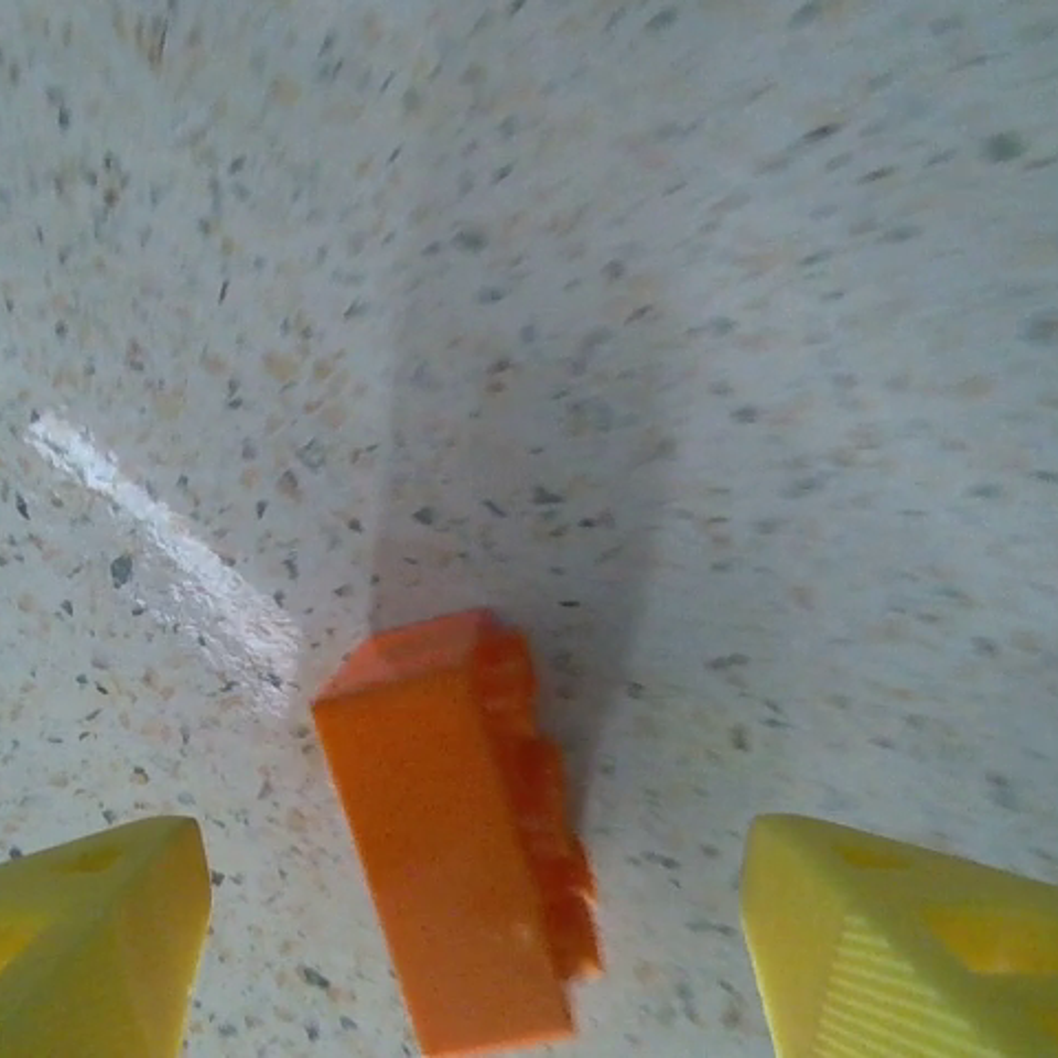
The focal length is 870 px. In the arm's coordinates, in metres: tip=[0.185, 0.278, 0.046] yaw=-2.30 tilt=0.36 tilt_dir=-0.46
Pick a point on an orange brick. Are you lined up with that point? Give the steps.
Orange brick: pixel (446, 849)
Going straight down, the gripper lands at: (477, 830)
Offset right in the image ≈ -0.004 m
Offset up in the image ≈ -0.003 m
Image right, in the arm's axes = (cos(yaw), sin(yaw)) = (cos(-2.30), sin(-2.30)) = (-0.666, -0.746)
Image up, in the arm's axes = (-sin(yaw), cos(yaw)) = (0.746, -0.666)
Move = offset right × image right + offset up × image up = -0.004 × (-0.666, -0.746) + (-0.003) × (0.746, -0.666) = (0.000, 0.005) m
New position = tip + move = (0.185, 0.278) + (0.000, 0.005) = (0.185, 0.283) m
Distance to move = √(0.000² + 0.005²) = 0.005 m
Lined up (within 0.02 m)? 0.005 < 0.02, so yes
